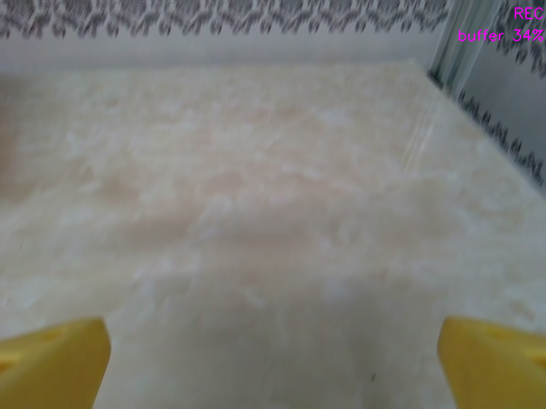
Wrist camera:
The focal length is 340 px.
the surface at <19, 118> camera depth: 32.6 centimetres
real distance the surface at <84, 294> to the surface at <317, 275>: 14.0 centimetres
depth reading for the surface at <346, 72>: 41.6 centimetres
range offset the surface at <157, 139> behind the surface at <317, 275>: 9.7 centimetres
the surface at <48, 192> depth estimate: 25.6 centimetres
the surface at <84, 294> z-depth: 19.7 centimetres
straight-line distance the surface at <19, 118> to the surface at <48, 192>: 12.9 centimetres
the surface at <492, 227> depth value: 24.3 centimetres
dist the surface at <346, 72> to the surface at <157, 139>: 24.9 centimetres
